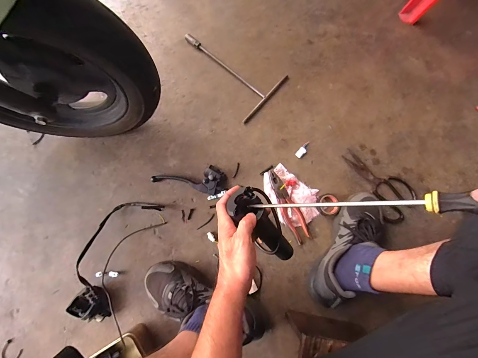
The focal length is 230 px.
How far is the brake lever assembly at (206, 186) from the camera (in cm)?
58.8
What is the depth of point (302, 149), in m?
0.634
